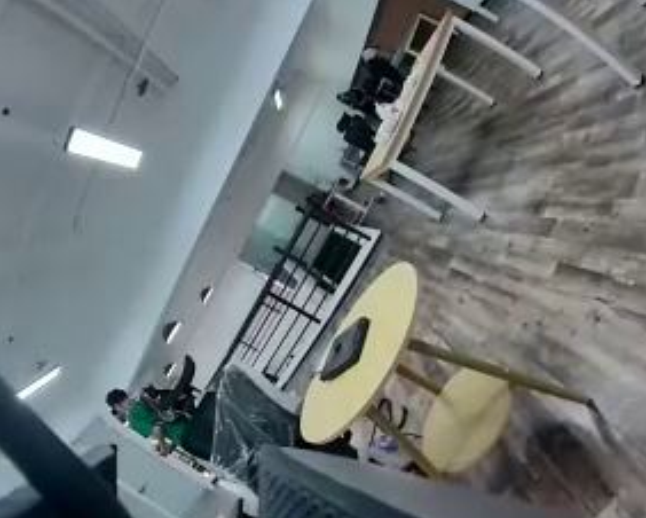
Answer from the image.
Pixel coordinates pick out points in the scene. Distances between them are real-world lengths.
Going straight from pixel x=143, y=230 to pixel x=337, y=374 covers 14.2 feet.
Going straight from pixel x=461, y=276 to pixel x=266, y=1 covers 14.0 feet.
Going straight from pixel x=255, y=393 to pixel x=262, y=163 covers 17.9 feet.
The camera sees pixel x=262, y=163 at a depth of 21.2 feet.
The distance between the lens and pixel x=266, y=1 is 13.7 feet.
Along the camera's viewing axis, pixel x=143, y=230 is 14.6 feet out.
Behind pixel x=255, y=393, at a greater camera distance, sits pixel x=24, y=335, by 6.3 feet.
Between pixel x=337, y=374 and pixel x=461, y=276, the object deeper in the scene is pixel x=461, y=276.
